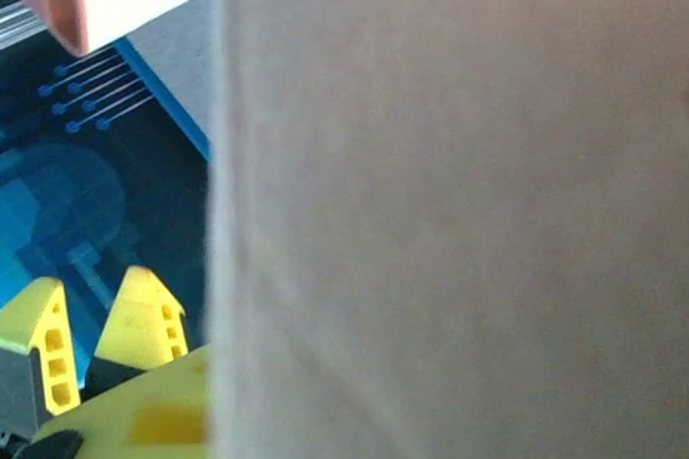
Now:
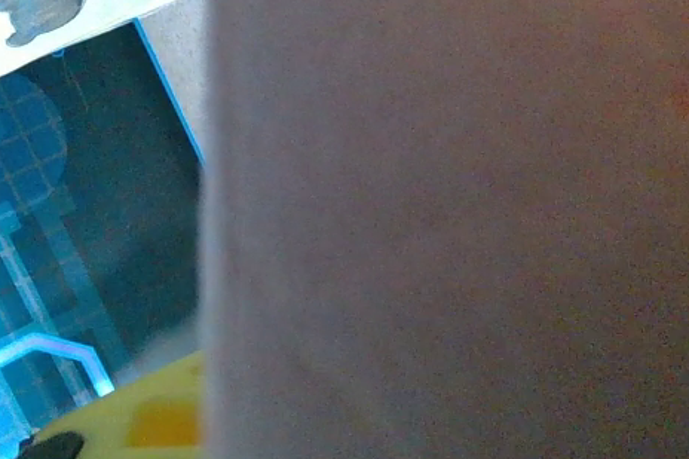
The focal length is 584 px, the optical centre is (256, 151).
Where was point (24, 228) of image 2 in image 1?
[103, 259]
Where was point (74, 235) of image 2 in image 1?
[145, 259]
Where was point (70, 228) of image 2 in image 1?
[140, 253]
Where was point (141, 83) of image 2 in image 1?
[170, 138]
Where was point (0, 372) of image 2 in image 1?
hidden
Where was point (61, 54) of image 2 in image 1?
[106, 126]
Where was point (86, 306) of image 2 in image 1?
hidden
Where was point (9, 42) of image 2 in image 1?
out of view
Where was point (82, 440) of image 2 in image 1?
on the gripper
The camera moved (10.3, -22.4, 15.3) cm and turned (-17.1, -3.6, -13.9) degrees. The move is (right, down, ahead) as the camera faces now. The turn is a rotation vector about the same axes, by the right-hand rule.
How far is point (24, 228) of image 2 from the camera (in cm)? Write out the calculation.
In image 1: (103, 259)
Lens distortion: small
Without the rotation = (103, 259) rotated by (17.1, 3.6, 13.9) degrees = (142, 50)
Parallax in y = 50 - 228 = -178 px
Pixels from centre = 50 - 151 = -101 px
Depth = (focal length * move down - pixels from centre * move ahead) / parallax = (584 * (-22.4) - (-101) * 15.3) / (-178) = (-13081.6 - (-1545.3)) / (-178) = -11536.3 / (-178) = 64.8 cm
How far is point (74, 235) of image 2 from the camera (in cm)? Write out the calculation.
In image 1: (145, 259)
Lens distortion: small
Without the rotation = (145, 259) rotated by (17.1, 3.6, 13.9) degrees = (182, 60)
Parallax in y = 60 - 235 = -175 px
Pixels from centre = 60 - 151 = -91 px
Depth = (focal length * move down - pixels from centre * move ahead) / parallax = (584 * (-22.4) - (-91) * 15.3) / (-175) = (-13081.6 - (-1392.3)) / (-175) = -11689.3 / (-175) = 66.8 cm
